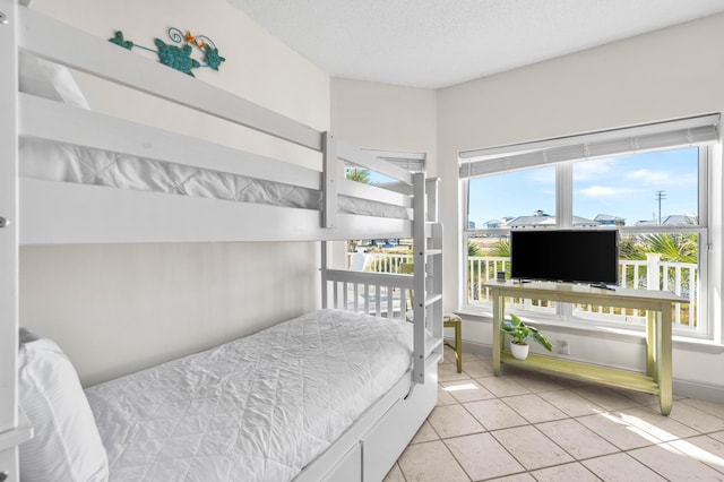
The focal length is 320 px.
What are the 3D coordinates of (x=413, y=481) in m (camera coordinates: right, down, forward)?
(0.25, 1.17, 1.55)

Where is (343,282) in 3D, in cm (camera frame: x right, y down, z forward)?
(-15, 33, 255)

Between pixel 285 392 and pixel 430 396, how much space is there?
49.2 inches

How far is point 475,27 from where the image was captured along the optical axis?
2.31 metres

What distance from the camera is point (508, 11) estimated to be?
215 cm

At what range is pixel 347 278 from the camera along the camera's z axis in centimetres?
248

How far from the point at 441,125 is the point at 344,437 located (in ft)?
9.74

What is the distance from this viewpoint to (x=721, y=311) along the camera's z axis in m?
2.23

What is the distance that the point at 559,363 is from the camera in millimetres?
2578

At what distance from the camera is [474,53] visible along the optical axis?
265 cm

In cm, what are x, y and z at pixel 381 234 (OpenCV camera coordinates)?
(10, -3, 162)

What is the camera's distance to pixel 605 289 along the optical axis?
2.42 meters

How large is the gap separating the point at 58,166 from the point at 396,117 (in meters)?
2.95

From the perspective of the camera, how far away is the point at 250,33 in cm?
227

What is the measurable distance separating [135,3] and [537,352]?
3716mm

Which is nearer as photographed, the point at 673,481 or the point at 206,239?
the point at 206,239

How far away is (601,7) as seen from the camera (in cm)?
212

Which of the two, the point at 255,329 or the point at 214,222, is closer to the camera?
the point at 214,222

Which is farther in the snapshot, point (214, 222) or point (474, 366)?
point (474, 366)

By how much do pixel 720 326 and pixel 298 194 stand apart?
3.03 meters

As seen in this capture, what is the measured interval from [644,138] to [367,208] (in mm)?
2423

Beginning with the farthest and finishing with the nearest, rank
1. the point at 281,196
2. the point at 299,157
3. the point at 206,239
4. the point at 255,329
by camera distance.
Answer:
the point at 299,157, the point at 255,329, the point at 281,196, the point at 206,239

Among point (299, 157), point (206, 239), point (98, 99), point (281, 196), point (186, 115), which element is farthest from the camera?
point (299, 157)
